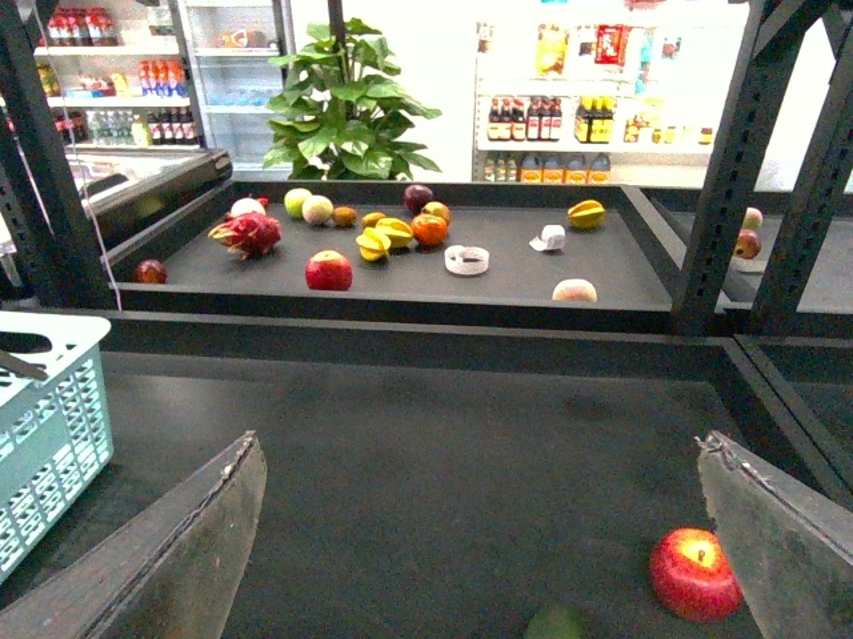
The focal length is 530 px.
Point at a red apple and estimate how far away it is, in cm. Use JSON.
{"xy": [327, 269], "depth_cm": 103.9}
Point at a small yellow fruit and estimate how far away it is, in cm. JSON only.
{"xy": [588, 213], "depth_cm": 132.1}
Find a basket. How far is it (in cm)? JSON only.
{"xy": [55, 420], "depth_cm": 53.5}
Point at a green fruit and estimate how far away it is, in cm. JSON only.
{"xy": [297, 196], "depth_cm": 145.2}
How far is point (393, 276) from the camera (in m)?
1.131
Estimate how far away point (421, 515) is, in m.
0.603
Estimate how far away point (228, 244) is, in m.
1.177
